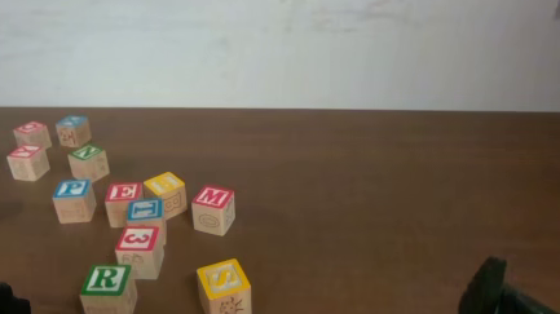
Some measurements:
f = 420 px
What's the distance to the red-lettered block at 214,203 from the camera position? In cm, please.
Approx. 37.3 centimetres.
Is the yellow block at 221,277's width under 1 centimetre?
No.
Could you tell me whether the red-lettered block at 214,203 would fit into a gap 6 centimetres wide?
Yes.
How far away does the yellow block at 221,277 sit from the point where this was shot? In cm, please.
Approx. 29.4 centimetres.
